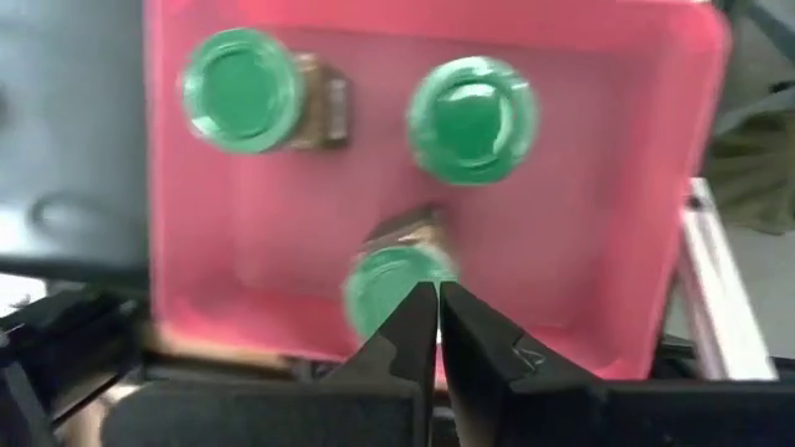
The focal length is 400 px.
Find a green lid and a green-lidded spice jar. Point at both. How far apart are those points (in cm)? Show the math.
Green lid: pixel (244, 87), depth ≈ 14.9 cm
Green-lidded spice jar: pixel (404, 258), depth ≈ 15.8 cm
Offset across the image ≈ 8.8 cm
Depth offset = 15.8 − 14.9 = 0.9 cm
Total distance = √(offset across the image² + depth offset²) = √(8.8² + 0.9²) = 8.8 cm
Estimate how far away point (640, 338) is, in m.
0.21
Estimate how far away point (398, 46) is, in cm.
24.5
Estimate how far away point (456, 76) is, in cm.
14.0
